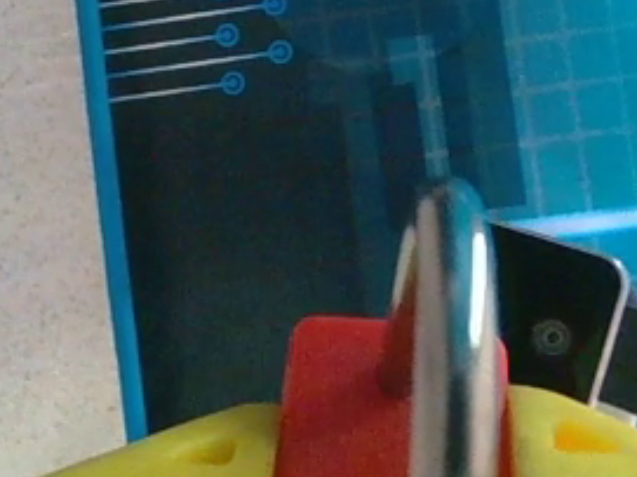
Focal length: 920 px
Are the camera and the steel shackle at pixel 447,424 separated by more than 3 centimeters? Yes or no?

Yes

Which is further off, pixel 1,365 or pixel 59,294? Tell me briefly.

I'd go with pixel 59,294.

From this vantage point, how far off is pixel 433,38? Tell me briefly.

Somewhere near 66.5 centimeters.

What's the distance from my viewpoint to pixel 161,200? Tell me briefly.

Maybe 70.3 centimeters.

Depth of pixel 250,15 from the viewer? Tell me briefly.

I'd estimate 68.3 centimeters.

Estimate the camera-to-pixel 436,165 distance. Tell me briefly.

It's 67.3 centimeters away.

